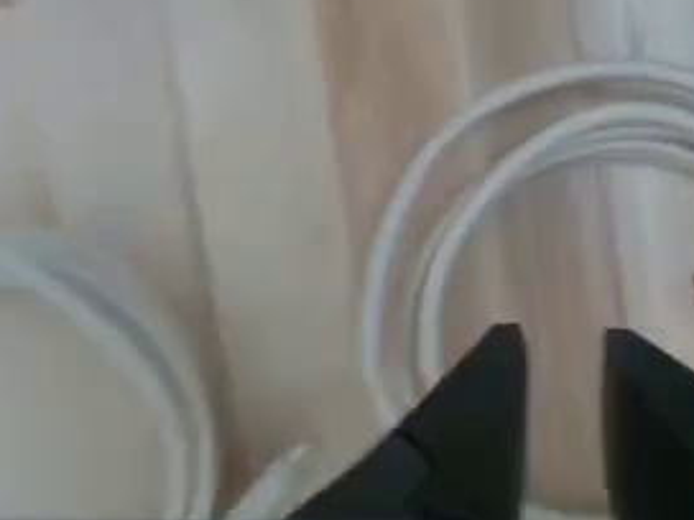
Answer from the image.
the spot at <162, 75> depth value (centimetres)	26
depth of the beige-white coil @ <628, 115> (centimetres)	24
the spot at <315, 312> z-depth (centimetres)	26
